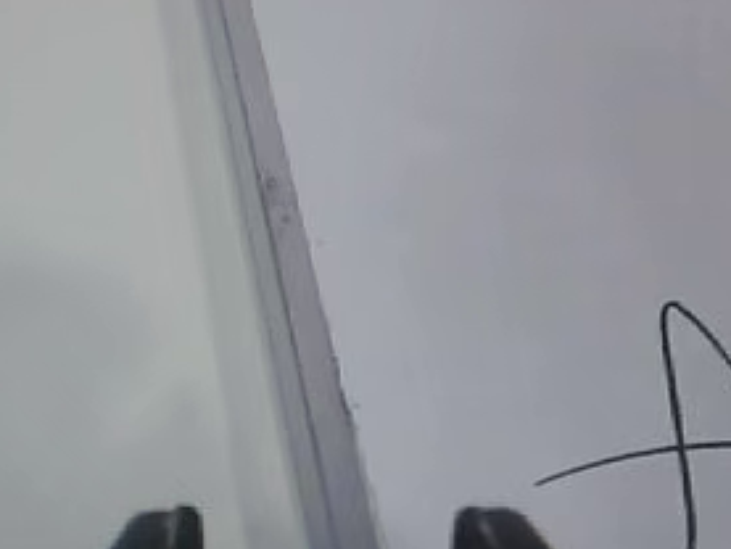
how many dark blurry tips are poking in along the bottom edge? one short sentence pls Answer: There are two dark blurry tips at the bottom edge.
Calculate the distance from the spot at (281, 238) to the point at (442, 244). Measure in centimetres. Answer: 4.8 cm
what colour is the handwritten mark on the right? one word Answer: Black
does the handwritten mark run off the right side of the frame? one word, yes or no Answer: Yes
